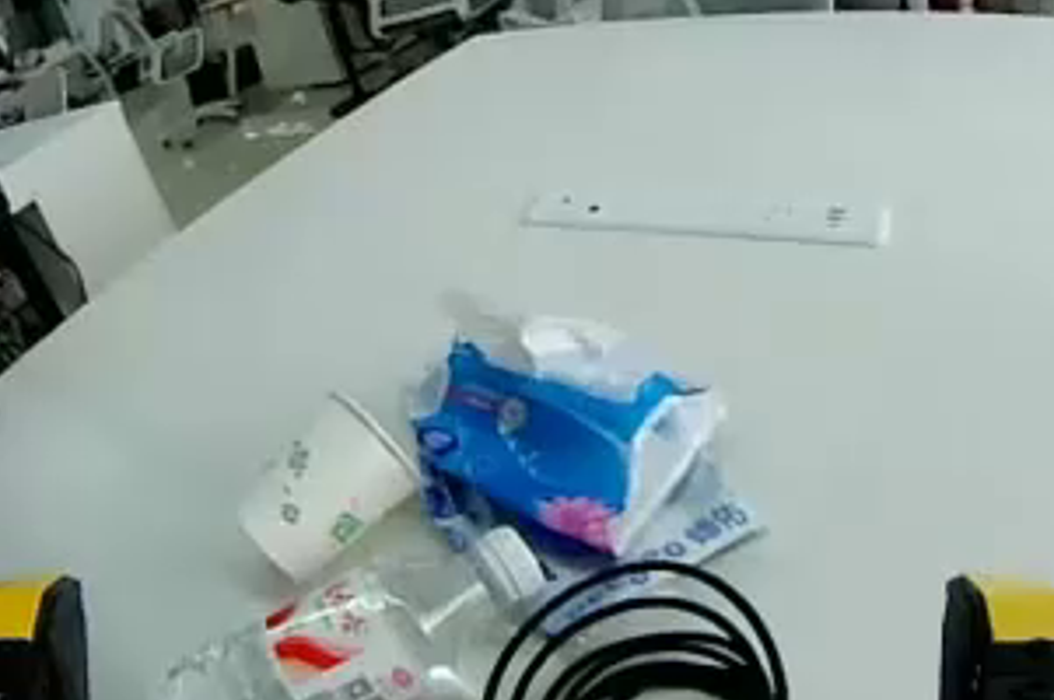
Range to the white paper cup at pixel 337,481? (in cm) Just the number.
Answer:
34.0
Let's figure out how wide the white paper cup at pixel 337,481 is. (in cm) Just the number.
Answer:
5.5
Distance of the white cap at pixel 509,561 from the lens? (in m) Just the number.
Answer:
0.302
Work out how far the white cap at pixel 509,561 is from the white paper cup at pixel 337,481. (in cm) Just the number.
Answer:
9.3
